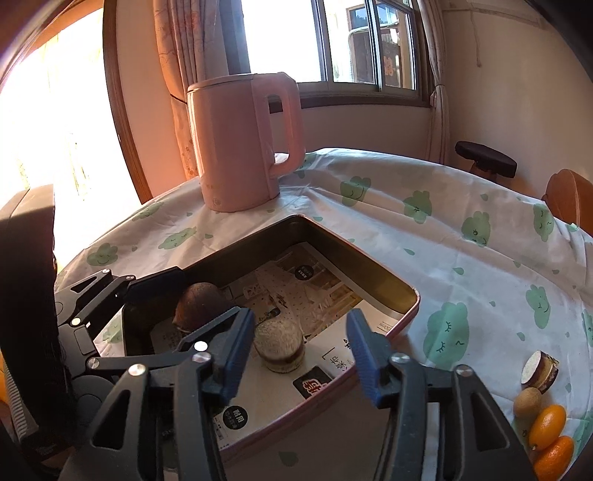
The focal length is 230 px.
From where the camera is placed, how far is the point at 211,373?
0.071 m

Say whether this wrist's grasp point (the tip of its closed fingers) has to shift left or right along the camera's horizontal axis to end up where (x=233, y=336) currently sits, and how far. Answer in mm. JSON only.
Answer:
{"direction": "left", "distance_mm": 29}

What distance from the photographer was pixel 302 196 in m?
0.348

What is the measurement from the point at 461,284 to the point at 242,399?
0.223 meters

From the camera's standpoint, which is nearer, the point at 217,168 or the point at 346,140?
the point at 217,168

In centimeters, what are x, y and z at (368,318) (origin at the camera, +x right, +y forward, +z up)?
(5.7, 17.5, -5.2)

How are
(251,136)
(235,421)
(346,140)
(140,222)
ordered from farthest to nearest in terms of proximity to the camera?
(346,140), (140,222), (251,136), (235,421)

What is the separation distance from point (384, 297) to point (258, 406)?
0.129 m

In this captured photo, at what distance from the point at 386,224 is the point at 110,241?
0.430 meters

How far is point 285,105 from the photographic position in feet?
0.863

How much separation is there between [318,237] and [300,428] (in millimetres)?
167

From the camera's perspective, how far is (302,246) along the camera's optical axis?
0.244 m

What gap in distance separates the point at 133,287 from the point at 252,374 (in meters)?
0.109

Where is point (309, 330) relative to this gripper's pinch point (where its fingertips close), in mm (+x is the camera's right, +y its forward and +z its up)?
(7, 46, -25)

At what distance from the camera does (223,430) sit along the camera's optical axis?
0.115 metres

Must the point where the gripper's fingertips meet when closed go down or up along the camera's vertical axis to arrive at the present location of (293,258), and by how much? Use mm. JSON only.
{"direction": "up", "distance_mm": 33}

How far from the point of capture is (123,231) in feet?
0.994

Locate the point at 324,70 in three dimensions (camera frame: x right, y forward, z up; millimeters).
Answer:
(150, 1012, 1089)

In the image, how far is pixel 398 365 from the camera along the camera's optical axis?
7.1 centimetres

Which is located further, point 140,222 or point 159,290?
point 140,222

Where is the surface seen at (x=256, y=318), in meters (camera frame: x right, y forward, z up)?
(-0.037, 0.190, -0.055)

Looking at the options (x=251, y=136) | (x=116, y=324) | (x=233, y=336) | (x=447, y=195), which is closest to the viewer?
(x=233, y=336)

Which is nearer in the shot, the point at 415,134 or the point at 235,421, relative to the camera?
the point at 235,421

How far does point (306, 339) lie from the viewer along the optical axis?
169 mm

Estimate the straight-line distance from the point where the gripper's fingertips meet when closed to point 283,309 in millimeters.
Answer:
67

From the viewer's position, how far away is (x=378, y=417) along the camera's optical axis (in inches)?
4.55

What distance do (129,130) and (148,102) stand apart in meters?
0.141
